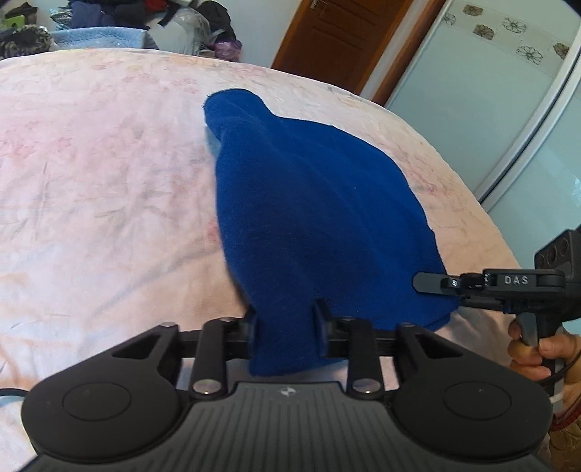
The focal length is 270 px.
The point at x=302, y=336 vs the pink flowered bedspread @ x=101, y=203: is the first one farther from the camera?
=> No.
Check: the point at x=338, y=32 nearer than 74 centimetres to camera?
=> No.
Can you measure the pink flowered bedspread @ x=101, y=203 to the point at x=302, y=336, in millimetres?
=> It comes to 165 millimetres.
